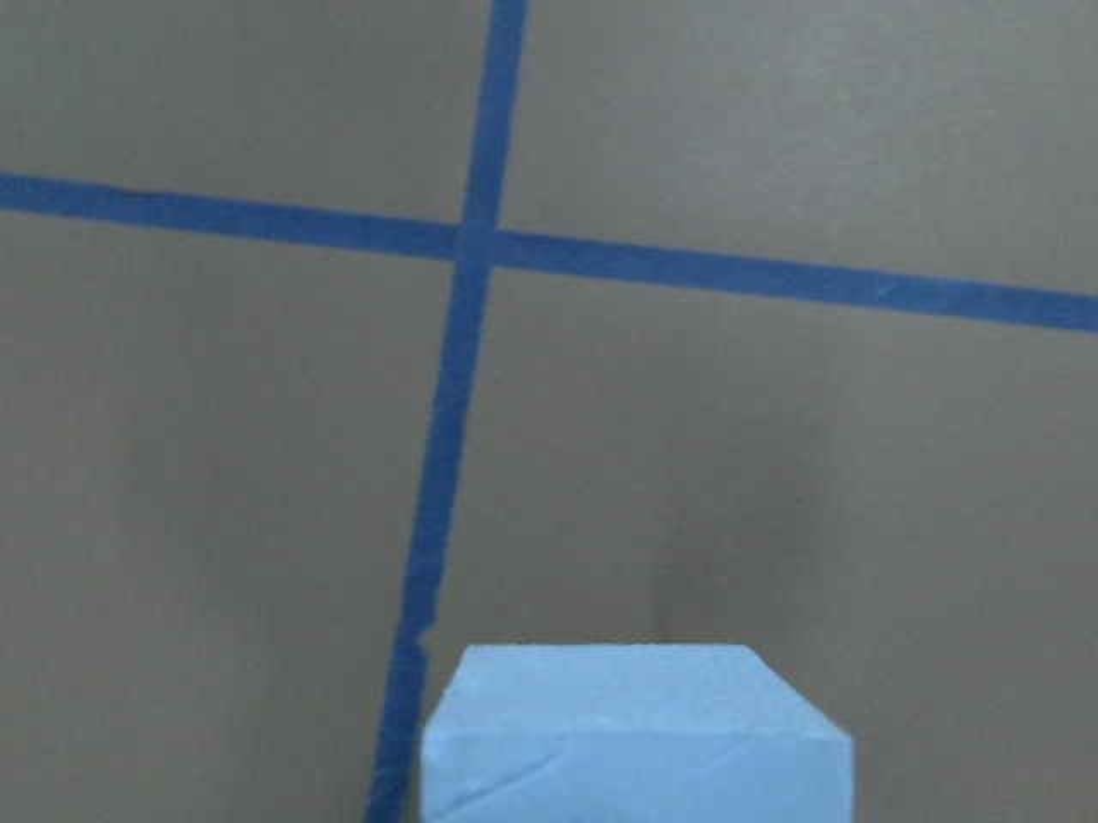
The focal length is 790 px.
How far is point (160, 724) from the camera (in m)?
0.20
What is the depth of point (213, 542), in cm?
20.8
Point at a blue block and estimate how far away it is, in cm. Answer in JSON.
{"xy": [542, 732], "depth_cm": 10.8}
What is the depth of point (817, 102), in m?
0.22
